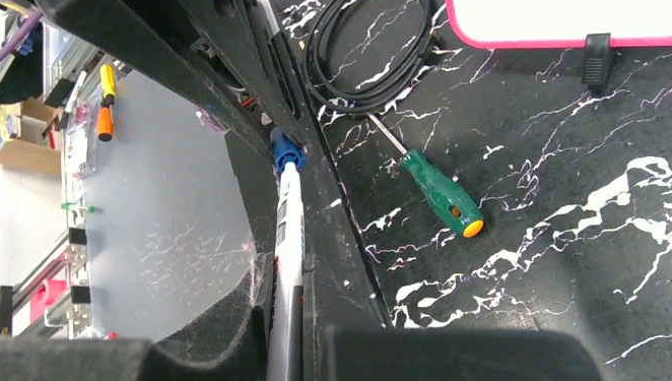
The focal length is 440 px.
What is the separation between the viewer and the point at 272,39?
1.758 feet

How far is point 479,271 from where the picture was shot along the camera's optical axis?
12.87 inches

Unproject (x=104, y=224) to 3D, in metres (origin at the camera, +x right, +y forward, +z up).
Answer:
(-0.385, 0.707, -0.055)

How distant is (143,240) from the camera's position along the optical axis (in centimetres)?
62.2

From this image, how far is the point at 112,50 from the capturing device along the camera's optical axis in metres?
0.157

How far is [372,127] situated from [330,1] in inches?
5.98

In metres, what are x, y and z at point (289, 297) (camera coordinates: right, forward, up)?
(-0.012, 0.109, -0.027)

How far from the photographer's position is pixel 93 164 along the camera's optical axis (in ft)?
2.543

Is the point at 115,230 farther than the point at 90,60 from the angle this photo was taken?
No

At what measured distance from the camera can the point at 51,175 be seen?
2.352 meters

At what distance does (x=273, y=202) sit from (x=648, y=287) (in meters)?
0.329

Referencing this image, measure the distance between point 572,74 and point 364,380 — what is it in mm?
344

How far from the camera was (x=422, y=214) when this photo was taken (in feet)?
1.195

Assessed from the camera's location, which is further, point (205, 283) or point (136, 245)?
point (136, 245)

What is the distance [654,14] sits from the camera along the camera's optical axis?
264 mm

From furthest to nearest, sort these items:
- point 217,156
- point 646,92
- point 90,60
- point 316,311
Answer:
point 90,60, point 217,156, point 646,92, point 316,311

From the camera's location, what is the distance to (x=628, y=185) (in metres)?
0.284

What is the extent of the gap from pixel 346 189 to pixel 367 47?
0.142 metres

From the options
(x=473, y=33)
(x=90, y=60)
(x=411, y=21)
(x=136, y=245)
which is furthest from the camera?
(x=90, y=60)

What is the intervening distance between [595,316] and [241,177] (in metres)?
0.374

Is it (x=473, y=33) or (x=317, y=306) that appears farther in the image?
(x=473, y=33)

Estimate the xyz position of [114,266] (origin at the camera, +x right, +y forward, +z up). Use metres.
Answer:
(-0.346, 0.662, -0.118)

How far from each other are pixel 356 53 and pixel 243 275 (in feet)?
0.853
